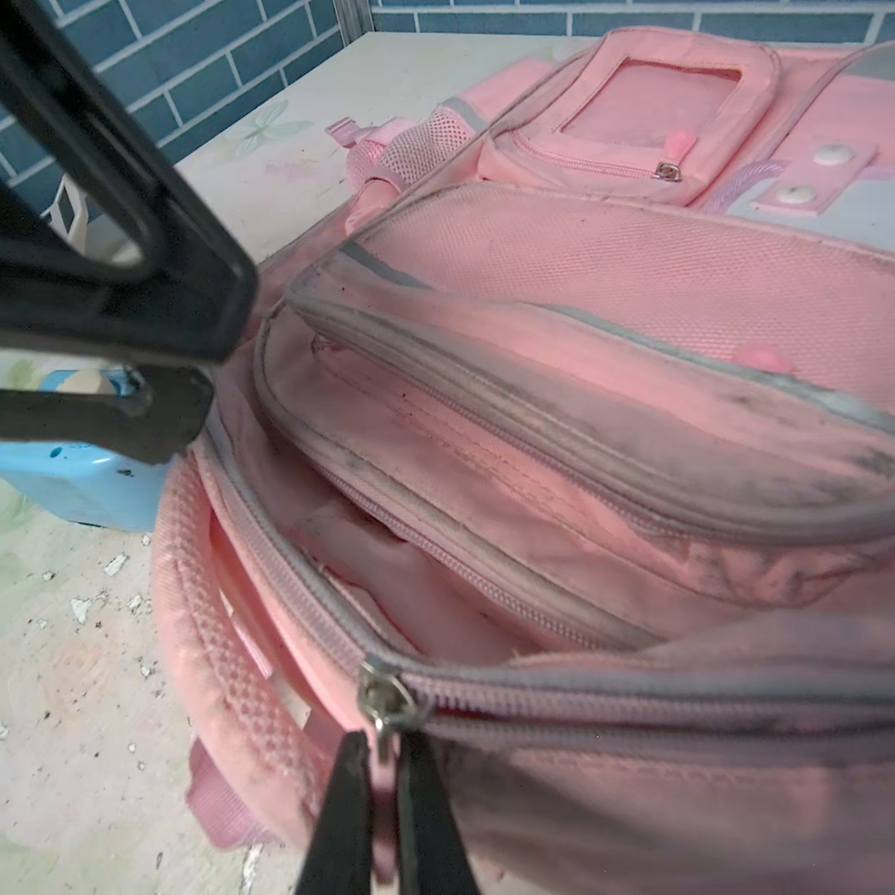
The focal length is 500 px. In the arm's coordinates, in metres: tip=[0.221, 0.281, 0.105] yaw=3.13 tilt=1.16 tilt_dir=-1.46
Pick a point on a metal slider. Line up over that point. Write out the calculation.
Metal slider: pixel (382, 698)
Going straight down, the gripper lands at: (373, 756)
Offset right in the image ≈ 0.006 m
Offset up in the image ≈ 0.005 m
Image right, in the arm's axes = (cos(yaw), sin(yaw)) = (cos(3.13), sin(3.13)) = (-1.000, 0.012)
Image up, in the arm's axes = (-sin(yaw), cos(yaw)) = (-0.012, -1.000)
Move = offset right × image right + offset up × image up = 0.006 × (-1.000, 0.012) + 0.005 × (-0.012, -1.000) = (-0.006, -0.005) m
Goal = tip + move = (0.221, 0.281) + (-0.006, -0.005) = (0.215, 0.276) m
Length of the move = √((-0.006)² + (-0.005)²) = 0.008 m
Lined up to begin with (within 0.02 m)? 0.008 < 0.02, so yes
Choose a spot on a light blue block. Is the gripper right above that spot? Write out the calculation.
Light blue block: pixel (83, 479)
Going straight down, the gripper lands at: (373, 756)
Offset right in the image ≈ -0.138 m
Offset up in the image ≈ 0.114 m
Image right, in the arm's axes = (cos(yaw), sin(yaw)) = (cos(3.13), sin(3.13)) = (-1.000, 0.012)
Image up, in the arm's axes = (-sin(yaw), cos(yaw)) = (-0.012, -1.000)
Move = offset right × image right + offset up × image up = -0.138 × (-1.000, 0.012) + 0.114 × (-0.012, -1.000) = (0.137, -0.116) m
Goal = tip + move = (0.221, 0.281) + (0.137, -0.116) = (0.358, 0.165) m
Length of the move = √(0.137² + (-0.116)²) = 0.180 m
Lined up (within 0.02 m)? 0.180 ≥ 0.02, so no
